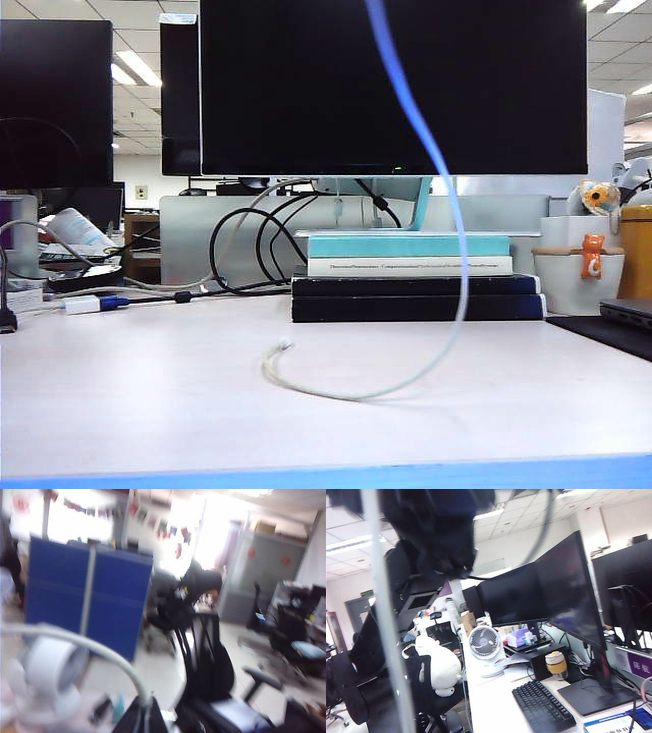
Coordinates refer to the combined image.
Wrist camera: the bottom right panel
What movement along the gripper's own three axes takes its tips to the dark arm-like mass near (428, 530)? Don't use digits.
Left: thirty-four millimetres / up: forty-seven millimetres / forward: ninety-two millimetres

